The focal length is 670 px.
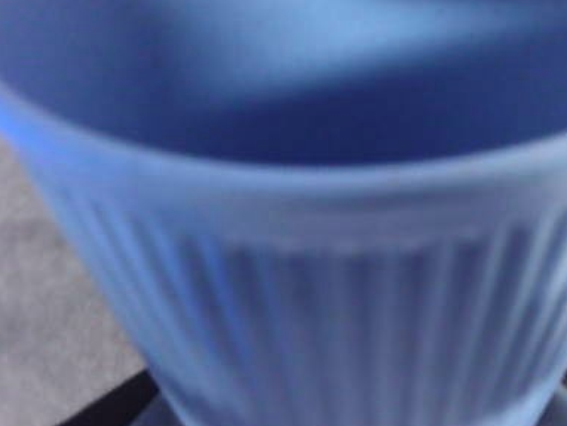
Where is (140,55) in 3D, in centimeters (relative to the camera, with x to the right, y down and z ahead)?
(-2.1, -2.3, 10.4)

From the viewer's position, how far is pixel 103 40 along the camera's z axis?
3.86 inches

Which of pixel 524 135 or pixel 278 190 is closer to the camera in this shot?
pixel 278 190

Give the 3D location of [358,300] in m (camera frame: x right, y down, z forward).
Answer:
(0.007, 0.008, 0.060)

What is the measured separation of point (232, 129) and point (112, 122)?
2.5 centimetres

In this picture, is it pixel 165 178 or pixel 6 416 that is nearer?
pixel 165 178

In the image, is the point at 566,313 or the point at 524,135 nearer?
the point at 566,313

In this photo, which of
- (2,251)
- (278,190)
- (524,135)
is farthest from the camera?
(2,251)

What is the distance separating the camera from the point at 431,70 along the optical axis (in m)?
0.117

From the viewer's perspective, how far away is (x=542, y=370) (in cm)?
7.9

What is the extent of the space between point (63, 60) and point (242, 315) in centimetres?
4.7

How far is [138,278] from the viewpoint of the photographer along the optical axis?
6.7 cm

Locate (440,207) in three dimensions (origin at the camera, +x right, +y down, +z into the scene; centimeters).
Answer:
(1.3, 0.0, 5.3)

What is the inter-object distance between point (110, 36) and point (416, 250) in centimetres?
6.3

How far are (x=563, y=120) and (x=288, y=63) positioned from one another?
0.156 ft

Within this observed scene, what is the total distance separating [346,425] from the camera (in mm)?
76

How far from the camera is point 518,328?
67 mm

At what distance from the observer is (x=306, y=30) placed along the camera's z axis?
11.6 centimetres

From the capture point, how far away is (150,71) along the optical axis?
0.349ft

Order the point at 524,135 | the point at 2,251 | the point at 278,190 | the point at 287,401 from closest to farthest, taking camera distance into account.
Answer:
the point at 278,190
the point at 287,401
the point at 524,135
the point at 2,251

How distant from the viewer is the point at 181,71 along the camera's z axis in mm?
111

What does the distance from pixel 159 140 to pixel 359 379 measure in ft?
0.189
